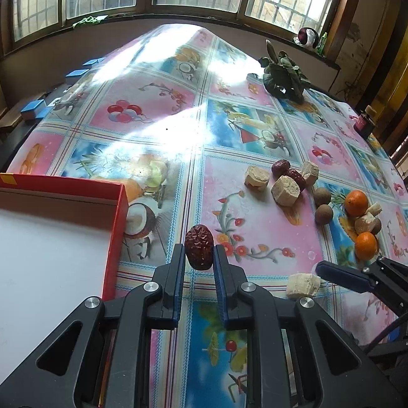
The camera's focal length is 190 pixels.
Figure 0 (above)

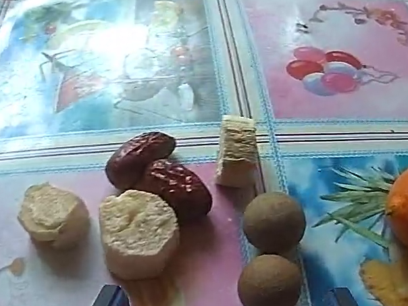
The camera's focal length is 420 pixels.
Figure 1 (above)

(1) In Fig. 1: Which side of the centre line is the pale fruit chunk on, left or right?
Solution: left
